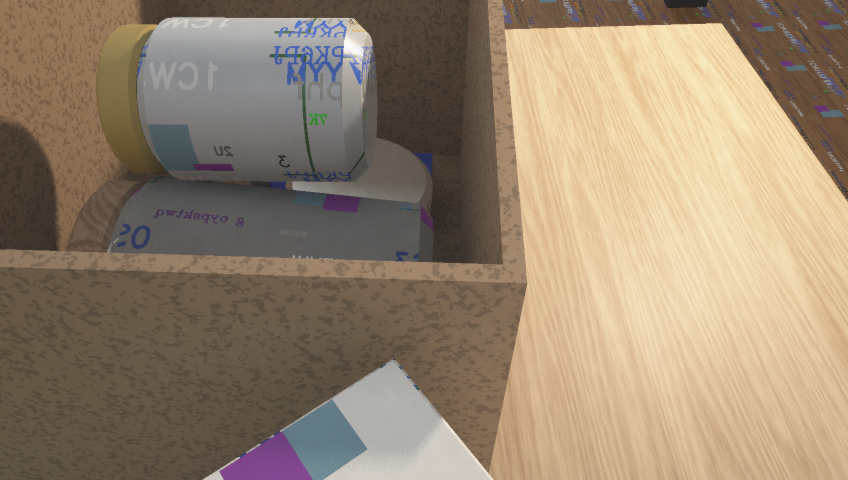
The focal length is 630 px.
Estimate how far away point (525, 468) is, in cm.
33.9
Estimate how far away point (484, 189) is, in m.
0.217
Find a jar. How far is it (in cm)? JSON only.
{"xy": [241, 99], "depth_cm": 22.5}
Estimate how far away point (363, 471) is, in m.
0.131
